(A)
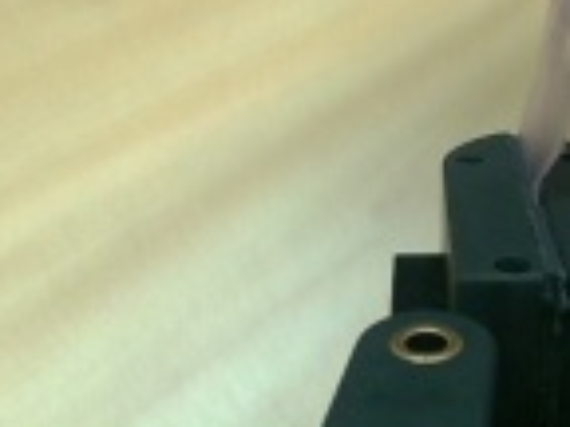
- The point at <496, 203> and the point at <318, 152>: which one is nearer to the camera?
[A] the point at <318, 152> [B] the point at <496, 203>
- B
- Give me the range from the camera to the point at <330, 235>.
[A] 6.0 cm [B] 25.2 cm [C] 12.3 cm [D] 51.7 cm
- B
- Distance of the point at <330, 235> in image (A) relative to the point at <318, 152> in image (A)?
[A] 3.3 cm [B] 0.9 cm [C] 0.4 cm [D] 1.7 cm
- A
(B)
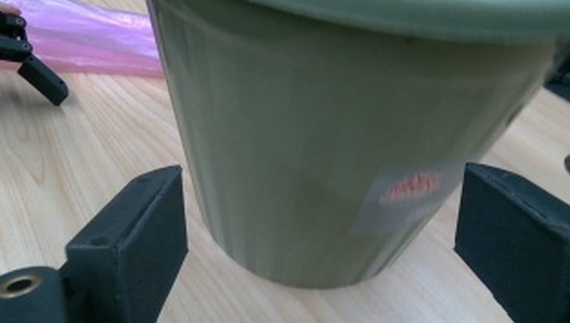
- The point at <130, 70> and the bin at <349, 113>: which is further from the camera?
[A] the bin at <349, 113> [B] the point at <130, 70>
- B
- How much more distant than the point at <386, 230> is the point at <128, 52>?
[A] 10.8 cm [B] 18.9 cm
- B
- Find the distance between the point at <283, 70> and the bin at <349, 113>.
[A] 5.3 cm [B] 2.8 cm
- B
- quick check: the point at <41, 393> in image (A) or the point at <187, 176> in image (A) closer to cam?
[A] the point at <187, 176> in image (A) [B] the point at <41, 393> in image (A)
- B
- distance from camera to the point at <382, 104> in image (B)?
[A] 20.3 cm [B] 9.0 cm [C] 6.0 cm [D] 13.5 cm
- D
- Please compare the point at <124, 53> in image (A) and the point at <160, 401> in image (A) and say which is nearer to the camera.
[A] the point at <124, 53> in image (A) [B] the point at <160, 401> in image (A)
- B
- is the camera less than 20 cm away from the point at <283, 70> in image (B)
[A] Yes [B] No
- A
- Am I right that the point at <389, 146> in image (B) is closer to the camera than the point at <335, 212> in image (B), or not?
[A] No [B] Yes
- B
